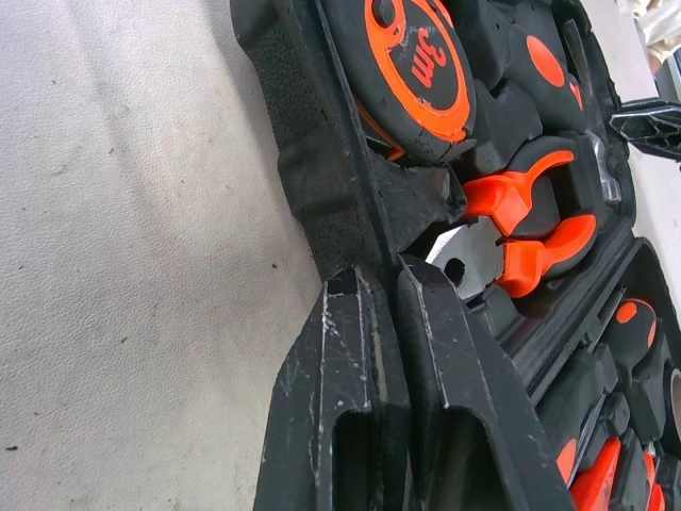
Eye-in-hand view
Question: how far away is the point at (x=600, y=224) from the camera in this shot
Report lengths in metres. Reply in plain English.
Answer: In camera coordinates, the point at (x=600, y=224) has a depth of 0.188m.

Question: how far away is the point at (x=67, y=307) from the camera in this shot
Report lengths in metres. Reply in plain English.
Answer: In camera coordinates, the point at (x=67, y=307) has a depth of 0.084m.

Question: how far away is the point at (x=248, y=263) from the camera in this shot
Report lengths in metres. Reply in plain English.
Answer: In camera coordinates, the point at (x=248, y=263) has a depth of 0.110m.

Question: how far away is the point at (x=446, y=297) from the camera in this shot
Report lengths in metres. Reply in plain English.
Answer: In camera coordinates, the point at (x=446, y=297) has a depth of 0.073m.

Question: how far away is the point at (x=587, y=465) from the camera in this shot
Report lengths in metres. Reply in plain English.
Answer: In camera coordinates, the point at (x=587, y=465) has a depth of 0.169m.

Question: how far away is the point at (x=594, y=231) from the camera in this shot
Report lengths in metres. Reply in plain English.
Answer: In camera coordinates, the point at (x=594, y=231) has a depth of 0.175m.

